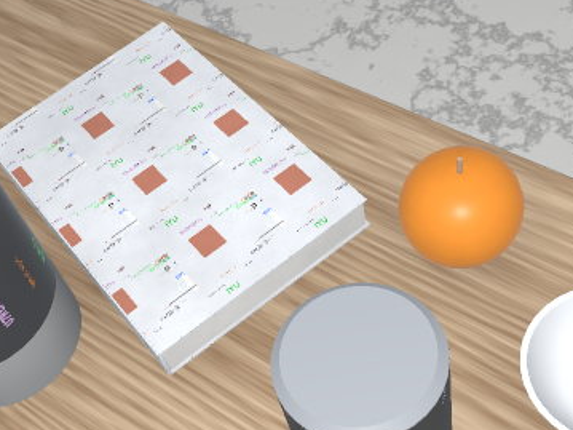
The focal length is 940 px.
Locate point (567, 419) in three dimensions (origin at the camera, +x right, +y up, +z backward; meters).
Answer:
(0.129, -0.094, -0.431)

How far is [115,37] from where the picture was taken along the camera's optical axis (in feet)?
2.131

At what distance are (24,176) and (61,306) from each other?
10.4 cm

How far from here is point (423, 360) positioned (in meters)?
0.336

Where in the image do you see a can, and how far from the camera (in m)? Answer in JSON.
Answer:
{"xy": [369, 406], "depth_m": 0.328}

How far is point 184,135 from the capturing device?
554mm

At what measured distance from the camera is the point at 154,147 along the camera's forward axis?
1.810 ft

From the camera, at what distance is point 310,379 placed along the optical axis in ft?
1.109

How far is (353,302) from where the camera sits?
0.354m

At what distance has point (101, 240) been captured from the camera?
1.698 ft

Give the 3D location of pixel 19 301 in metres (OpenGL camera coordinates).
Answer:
(-0.129, -0.042, -0.449)

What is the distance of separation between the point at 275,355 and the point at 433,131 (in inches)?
9.72

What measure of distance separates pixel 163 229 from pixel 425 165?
0.147 meters

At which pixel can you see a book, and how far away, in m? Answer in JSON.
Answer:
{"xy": [176, 192], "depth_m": 0.529}

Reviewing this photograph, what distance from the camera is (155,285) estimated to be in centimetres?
49.4
